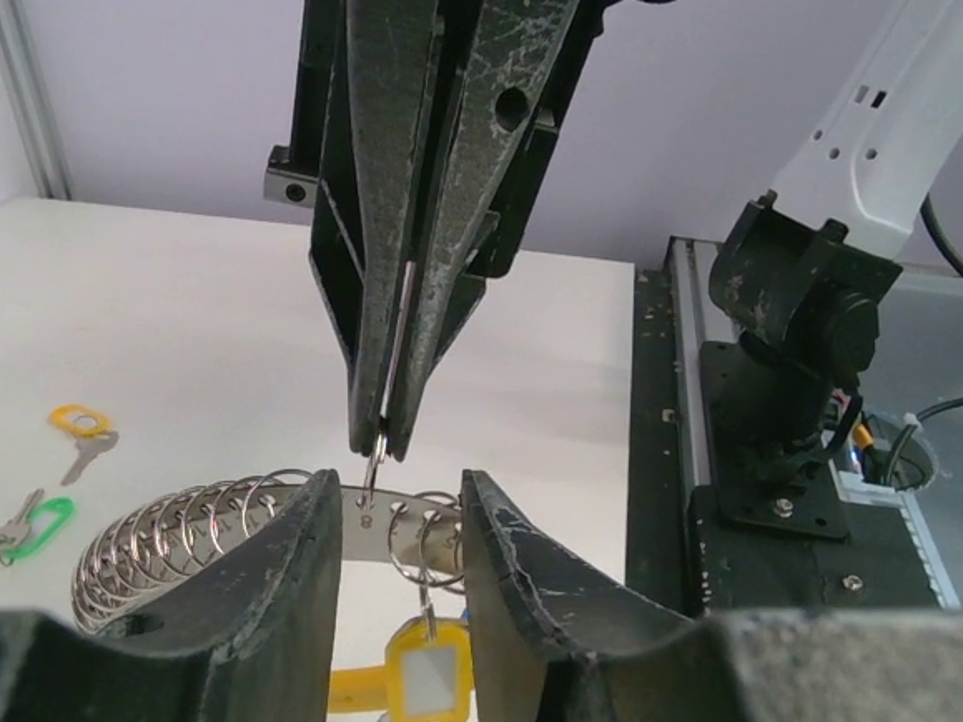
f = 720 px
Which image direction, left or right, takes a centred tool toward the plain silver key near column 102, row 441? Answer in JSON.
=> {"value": "left"}
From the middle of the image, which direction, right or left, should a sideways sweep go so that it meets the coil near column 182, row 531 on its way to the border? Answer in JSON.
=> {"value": "left"}
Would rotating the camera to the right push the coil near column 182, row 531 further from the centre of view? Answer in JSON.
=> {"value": "yes"}
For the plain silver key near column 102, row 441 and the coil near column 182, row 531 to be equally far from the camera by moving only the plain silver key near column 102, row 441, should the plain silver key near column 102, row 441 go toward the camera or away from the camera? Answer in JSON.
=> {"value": "toward the camera"}
